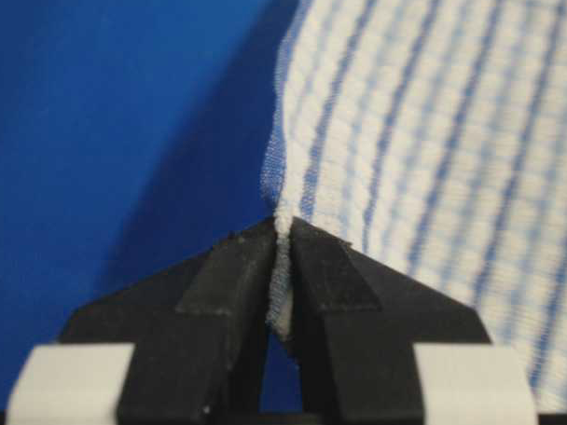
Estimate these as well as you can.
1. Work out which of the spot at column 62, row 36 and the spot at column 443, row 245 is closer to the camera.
spot at column 443, row 245
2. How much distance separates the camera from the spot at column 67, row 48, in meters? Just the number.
0.249
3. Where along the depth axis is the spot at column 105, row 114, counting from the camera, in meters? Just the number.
0.238
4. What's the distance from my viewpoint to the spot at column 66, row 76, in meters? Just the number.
0.244
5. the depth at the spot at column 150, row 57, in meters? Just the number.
0.247
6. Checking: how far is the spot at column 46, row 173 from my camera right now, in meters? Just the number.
0.228
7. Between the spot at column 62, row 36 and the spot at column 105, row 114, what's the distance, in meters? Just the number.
0.044
